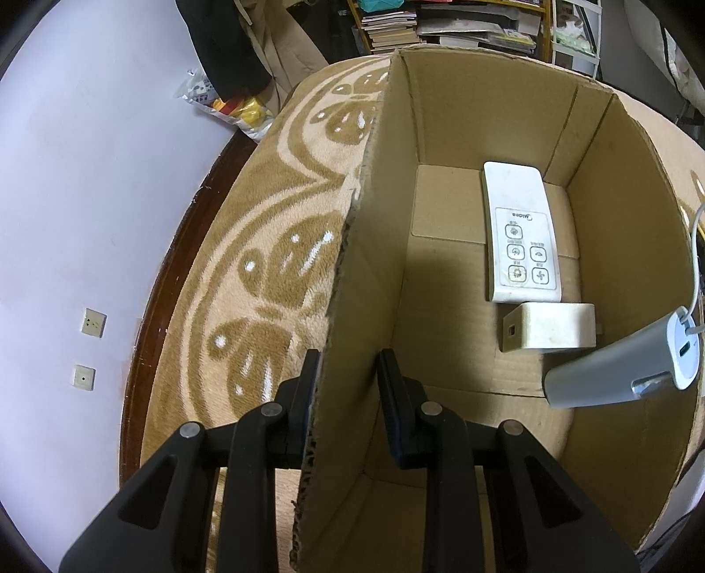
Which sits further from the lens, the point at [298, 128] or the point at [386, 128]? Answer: The point at [298, 128]
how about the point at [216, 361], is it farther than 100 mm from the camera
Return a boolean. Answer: True
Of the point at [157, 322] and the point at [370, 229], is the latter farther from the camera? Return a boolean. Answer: False
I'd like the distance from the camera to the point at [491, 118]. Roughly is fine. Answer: Roughly 135 mm
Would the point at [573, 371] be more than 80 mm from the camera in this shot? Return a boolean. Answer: True
